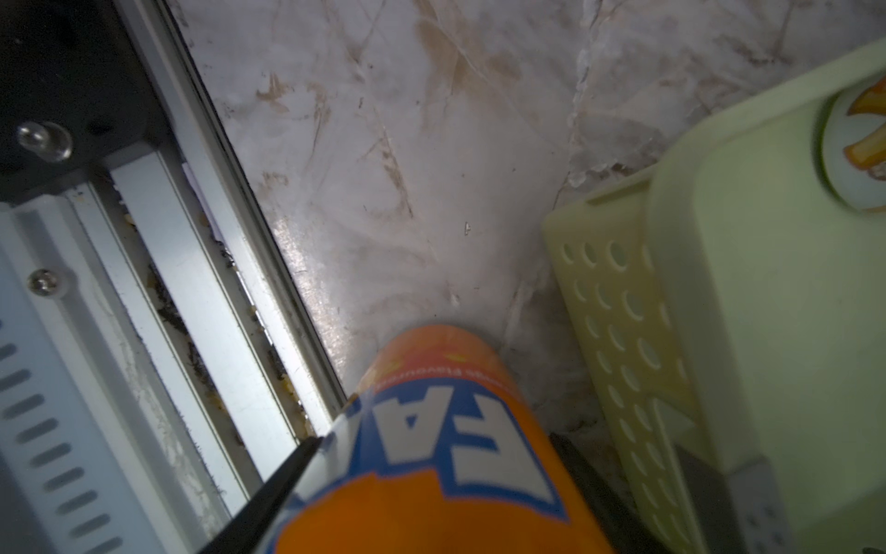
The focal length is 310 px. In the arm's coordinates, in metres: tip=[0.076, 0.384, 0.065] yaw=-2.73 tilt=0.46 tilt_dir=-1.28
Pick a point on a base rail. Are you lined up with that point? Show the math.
Base rail: pixel (216, 288)
Spot straight below the gripper: (432, 392)
Error right in the picture ~ -0.095 m
Error up in the picture ~ 0.045 m
Picture right, in the arm's axes = (cos(yaw), sin(yaw)) = (cos(-2.73), sin(-2.73)) = (-0.916, -0.400)
Picture up, in the arm's axes = (-sin(yaw), cos(yaw)) = (0.400, -0.916)
Move = error right * picture right + error up * picture up = -0.095 * (-0.916, -0.400) + 0.045 * (0.400, -0.916) = (0.105, -0.003) m
Target = tip + move = (0.076, 0.384) + (0.105, -0.003) = (0.181, 0.381) m
Length of the move = sqrt(0.105**2 + (-0.003)**2) = 0.105 m
Lined up (within 0.02 m)? 0.105 >= 0.02, so no
